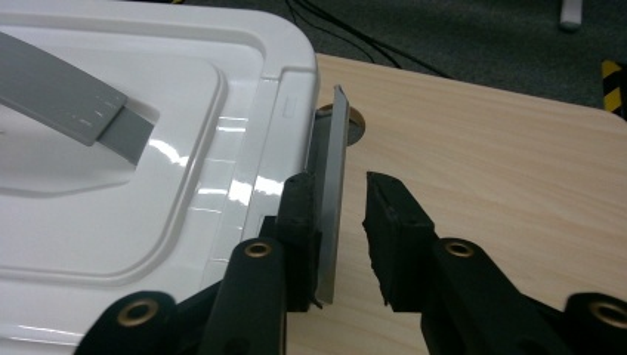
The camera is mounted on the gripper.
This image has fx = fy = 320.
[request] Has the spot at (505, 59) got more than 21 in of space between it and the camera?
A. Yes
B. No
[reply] A
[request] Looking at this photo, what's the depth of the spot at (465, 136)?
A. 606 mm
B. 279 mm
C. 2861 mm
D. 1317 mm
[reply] B
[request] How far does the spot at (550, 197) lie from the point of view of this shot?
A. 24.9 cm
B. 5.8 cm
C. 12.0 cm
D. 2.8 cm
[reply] A
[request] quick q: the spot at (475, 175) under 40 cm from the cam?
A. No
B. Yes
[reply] B
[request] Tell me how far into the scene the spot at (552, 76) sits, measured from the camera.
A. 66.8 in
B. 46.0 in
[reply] B
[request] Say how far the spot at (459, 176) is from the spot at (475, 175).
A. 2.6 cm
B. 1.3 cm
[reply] B
